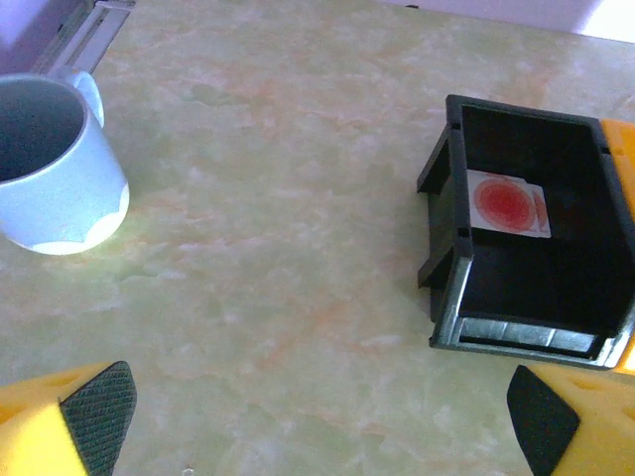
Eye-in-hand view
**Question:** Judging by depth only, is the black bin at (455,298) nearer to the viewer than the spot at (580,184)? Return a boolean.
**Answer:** true

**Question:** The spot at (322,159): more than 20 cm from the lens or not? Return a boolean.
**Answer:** true

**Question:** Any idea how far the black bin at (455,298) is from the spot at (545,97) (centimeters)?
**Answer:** My estimate is 32.1 cm.

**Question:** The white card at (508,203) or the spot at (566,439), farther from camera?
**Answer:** That's the white card at (508,203).

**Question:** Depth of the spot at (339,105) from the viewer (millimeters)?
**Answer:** The camera is 390 mm from the spot at (339,105).

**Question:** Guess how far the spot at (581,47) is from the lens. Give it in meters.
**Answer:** It's about 0.484 m away.

